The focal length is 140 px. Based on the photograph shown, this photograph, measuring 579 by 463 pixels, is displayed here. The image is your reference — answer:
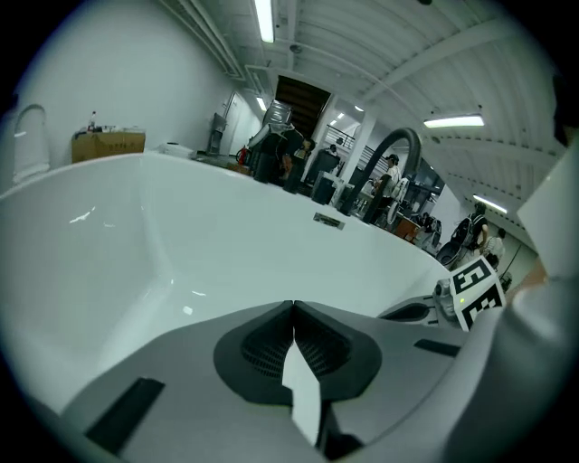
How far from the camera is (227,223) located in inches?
16.14

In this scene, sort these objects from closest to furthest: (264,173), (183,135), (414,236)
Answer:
(264,173) < (183,135) < (414,236)

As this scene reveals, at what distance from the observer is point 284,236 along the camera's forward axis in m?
0.45

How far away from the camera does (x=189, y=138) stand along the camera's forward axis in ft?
7.24

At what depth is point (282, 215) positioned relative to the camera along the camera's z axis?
1.379 feet

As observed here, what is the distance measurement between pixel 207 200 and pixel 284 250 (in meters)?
0.30

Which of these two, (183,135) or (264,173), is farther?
(183,135)

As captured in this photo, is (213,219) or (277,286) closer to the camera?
(213,219)

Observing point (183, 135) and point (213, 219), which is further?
point (183, 135)

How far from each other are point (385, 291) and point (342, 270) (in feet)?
1.13

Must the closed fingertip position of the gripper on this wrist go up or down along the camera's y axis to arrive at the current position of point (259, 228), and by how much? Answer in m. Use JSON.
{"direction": "up", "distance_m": 0.070}

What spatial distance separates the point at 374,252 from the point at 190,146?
3.78m

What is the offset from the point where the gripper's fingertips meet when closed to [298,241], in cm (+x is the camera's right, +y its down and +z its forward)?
(1.4, -2.5, 34.7)

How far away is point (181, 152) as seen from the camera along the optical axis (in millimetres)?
1716

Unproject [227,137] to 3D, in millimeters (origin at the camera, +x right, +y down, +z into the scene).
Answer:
(-2080, -3151, 3673)

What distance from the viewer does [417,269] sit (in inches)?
23.49

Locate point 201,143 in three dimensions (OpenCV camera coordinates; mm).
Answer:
(-2220, -2229, 2650)

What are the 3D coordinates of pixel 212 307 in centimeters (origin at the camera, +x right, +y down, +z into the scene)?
(-32.2, 30.3, 47.1)

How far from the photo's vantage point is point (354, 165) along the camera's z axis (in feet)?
9.08

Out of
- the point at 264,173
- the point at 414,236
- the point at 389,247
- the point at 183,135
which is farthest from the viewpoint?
the point at 414,236

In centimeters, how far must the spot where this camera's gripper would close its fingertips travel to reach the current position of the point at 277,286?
43.4

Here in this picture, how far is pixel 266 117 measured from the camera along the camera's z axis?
255.2 centimetres

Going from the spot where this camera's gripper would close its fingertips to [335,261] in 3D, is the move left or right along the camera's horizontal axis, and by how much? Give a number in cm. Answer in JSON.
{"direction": "right", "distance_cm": 15.7}

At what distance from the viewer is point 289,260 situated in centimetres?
47.8

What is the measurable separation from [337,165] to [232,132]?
12.046ft

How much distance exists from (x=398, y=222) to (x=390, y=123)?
2872mm

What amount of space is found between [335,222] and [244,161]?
349.7 cm
